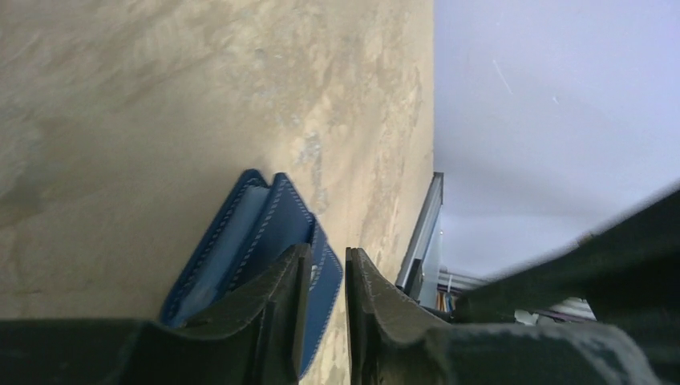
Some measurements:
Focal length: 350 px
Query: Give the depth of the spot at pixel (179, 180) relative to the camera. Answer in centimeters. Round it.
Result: 12 centimeters
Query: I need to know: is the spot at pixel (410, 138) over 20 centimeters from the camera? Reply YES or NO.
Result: YES
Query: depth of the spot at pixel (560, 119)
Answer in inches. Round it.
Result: 20 inches
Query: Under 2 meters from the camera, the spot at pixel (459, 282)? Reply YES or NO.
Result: YES
